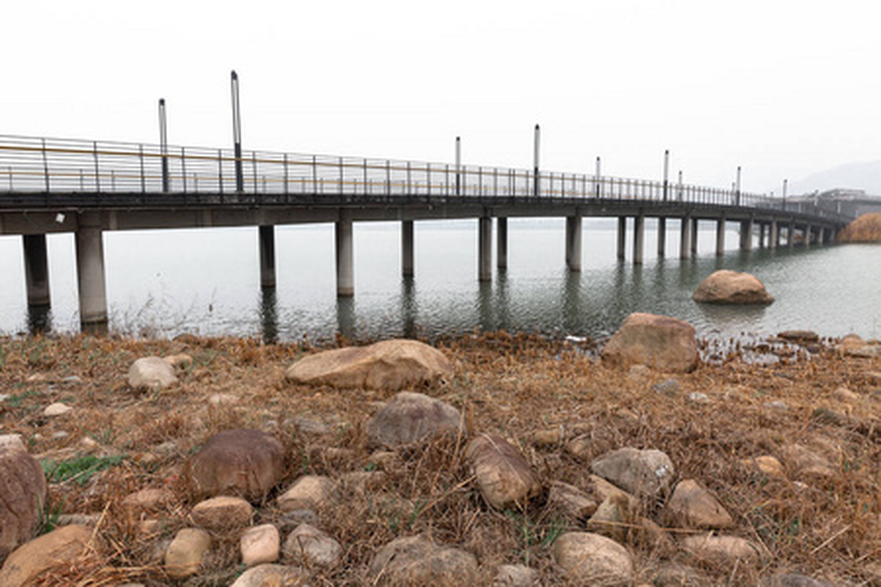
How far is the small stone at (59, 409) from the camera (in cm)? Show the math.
Opposite edges: (42, 412), (71, 407)
Actual span ≈ 36.8 cm
Span in the image = √((71 − 42)² + (412 − 407)²) = 29 px
Focal length ≈ 580 px
Depth = focal length × actual span ÷ span in the image = 580 × 36.8 ÷ 29 = 736.0 cm
